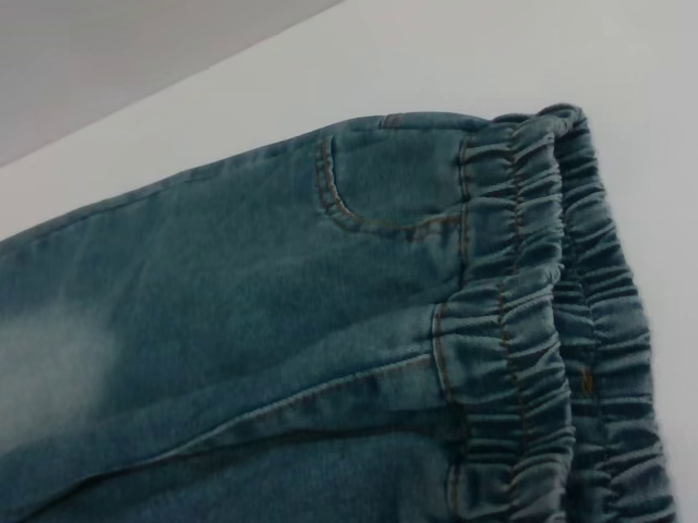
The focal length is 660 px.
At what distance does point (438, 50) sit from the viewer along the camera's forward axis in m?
0.370

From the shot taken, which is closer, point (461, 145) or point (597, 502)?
point (597, 502)

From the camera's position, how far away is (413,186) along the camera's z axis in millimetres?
315

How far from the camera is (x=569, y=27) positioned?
33.5cm

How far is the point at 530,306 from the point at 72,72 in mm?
369

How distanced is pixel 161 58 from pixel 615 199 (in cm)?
32.6

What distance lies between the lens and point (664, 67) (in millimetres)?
297

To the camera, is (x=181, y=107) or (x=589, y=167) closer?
(x=589, y=167)

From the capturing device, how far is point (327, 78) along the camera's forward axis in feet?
1.321

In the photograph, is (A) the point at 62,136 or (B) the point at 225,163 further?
(A) the point at 62,136

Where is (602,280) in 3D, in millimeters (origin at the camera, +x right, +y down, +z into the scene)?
(94, 7, 254)

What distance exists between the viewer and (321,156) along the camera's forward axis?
1.165 ft

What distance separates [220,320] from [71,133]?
269 mm

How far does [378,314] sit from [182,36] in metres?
0.268

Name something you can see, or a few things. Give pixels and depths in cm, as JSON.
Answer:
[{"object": "gathered waistband", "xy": [513, 327], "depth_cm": 24.8}]

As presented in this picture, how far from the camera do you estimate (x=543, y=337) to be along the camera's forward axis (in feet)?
0.795

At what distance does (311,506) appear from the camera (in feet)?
0.845

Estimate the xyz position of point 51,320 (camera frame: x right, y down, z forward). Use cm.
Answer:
(-18.1, 3.4, 39.6)
